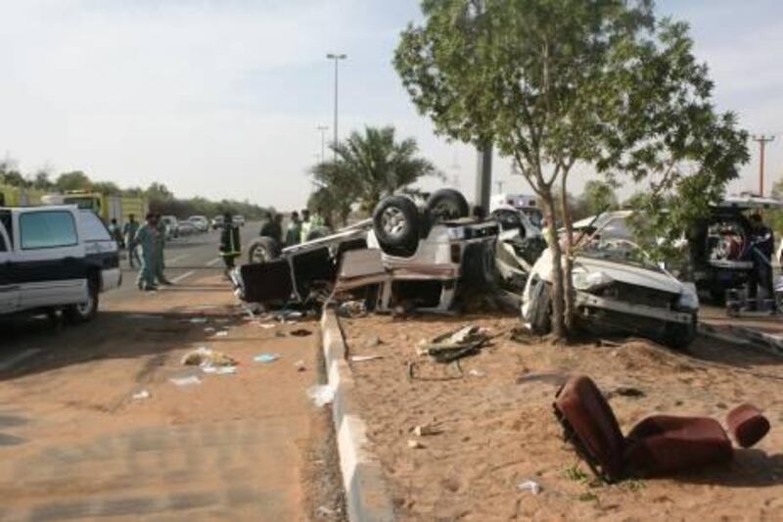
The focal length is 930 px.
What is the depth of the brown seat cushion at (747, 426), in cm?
532.8
